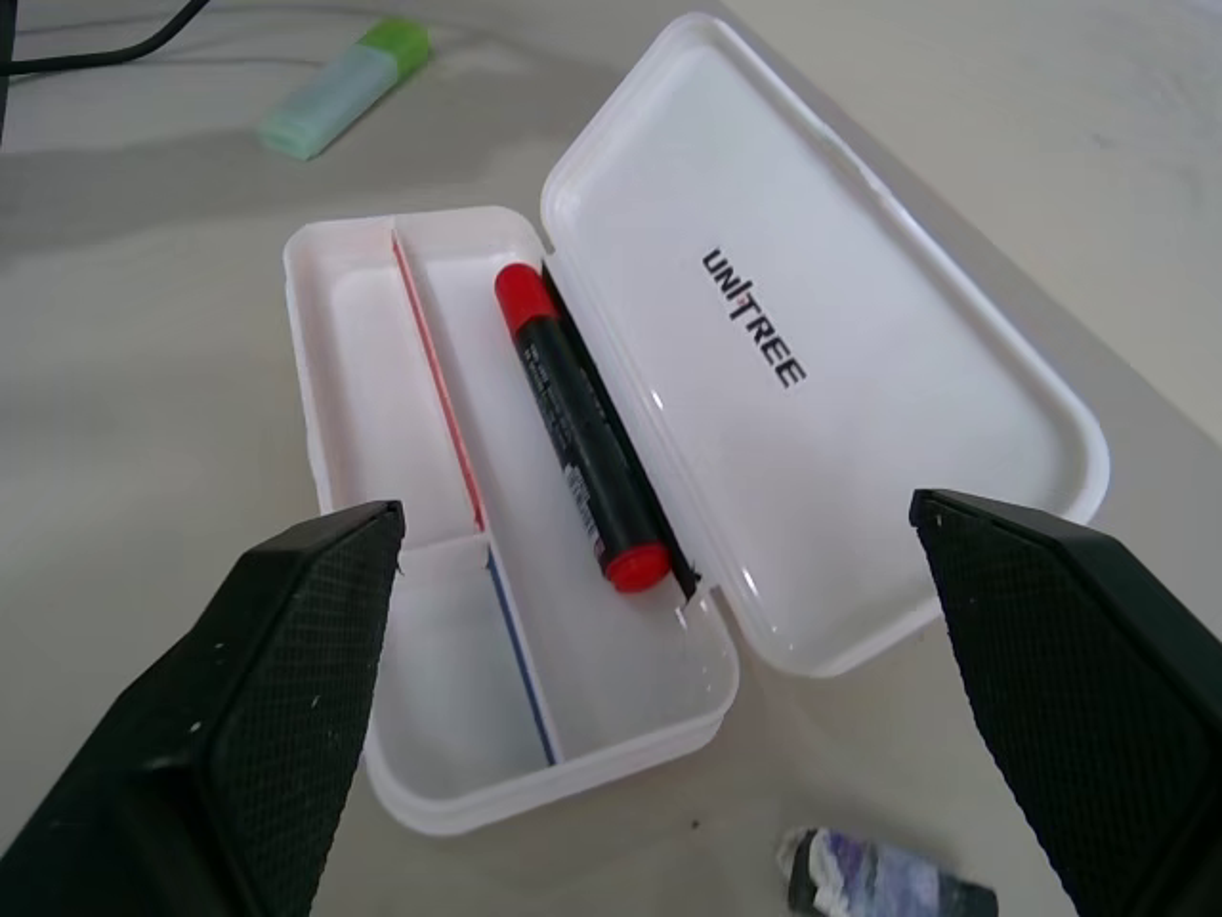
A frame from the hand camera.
Query: Do you know how wide the red marker is?
Result: 1.6 centimetres.
Query: I need to know which of the green-capped highlighter and the red marker is farther from the camera.
(A) the red marker
(B) the green-capped highlighter
Result: B
Query: Could you work out the distance between the red marker at pixel (x=634, y=558) and the green-capped highlighter at pixel (x=319, y=109)?
(A) 26.6 centimetres
(B) 64.7 centimetres
(C) 41.5 centimetres
Result: A
